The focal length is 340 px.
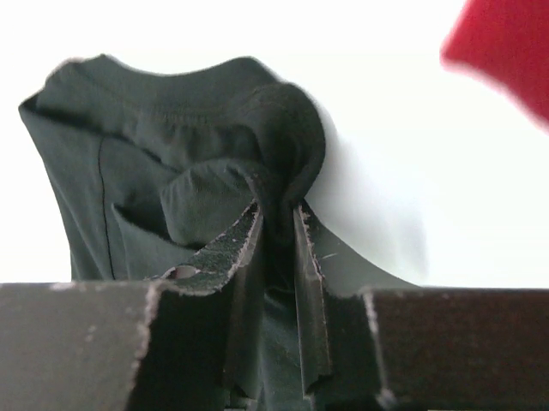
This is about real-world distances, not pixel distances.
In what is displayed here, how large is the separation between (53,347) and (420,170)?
0.141m

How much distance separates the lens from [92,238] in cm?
27.9

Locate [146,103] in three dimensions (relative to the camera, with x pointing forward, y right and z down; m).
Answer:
(0.235, -0.095, -0.071)

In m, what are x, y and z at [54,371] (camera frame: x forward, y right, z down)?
(0.033, -0.023, 0.018)

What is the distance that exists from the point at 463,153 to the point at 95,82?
26.7 cm

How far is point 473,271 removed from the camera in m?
0.132

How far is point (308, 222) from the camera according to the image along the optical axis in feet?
0.377

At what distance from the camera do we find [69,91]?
269 millimetres

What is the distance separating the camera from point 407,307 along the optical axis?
1.40 inches

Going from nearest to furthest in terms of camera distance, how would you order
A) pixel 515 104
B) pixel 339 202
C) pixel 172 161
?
pixel 515 104 → pixel 339 202 → pixel 172 161

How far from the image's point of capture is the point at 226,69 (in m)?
0.194

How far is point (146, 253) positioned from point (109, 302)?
0.693ft

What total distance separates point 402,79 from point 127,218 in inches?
8.08

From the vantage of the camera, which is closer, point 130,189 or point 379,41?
point 379,41

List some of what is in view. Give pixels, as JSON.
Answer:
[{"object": "black fabric", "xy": [172, 171]}]

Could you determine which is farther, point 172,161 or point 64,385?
point 172,161

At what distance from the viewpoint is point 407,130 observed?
145mm

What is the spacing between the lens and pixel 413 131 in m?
0.144
